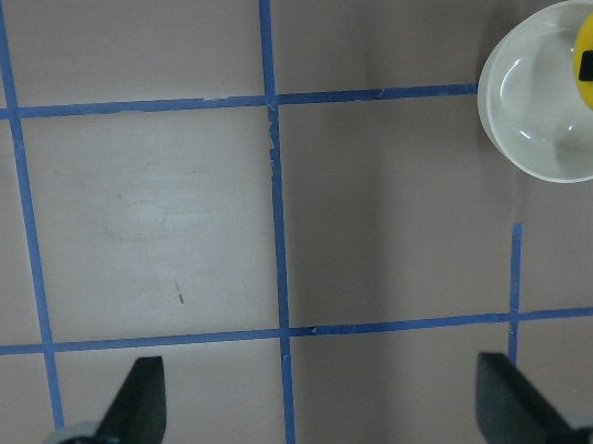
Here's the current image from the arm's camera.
How far back from the lens is the bowl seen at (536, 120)? Answer in a sentence.

The bowl sits about 48.7 cm away.

is the bowl more right than the gripper fingers

yes

In the wrist cam, what up/down offset separates the end effector's pointing axis from the bowl? Tell me briefly.

Looks like 8.3 cm up.

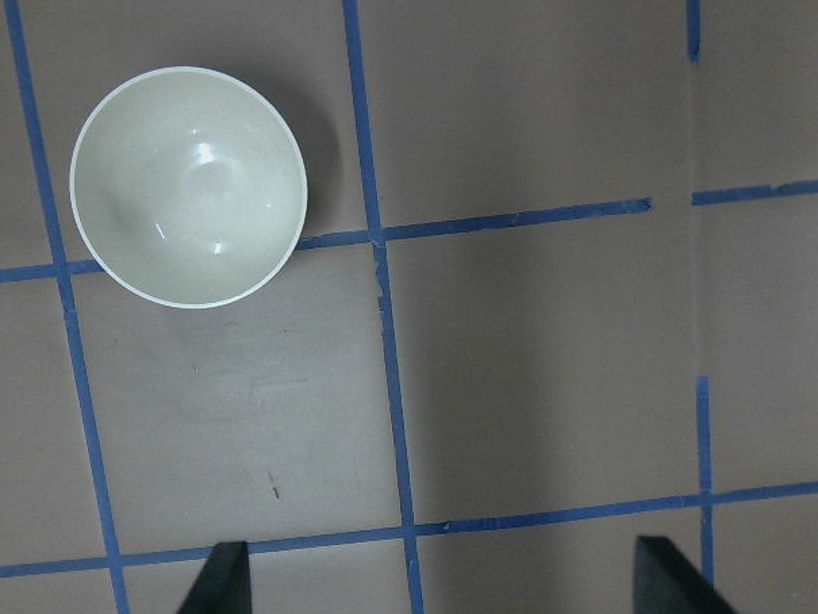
How far back from the lens is the bowl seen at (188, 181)? Answer in a sentence.

The bowl sits about 46.5 cm away.

is the bowl more right than the gripper fingers

no

In the wrist cam, what up/down offset separates the end effector's pointing axis from the bowl? Tell me briefly.

Looks like 13.2 cm up.

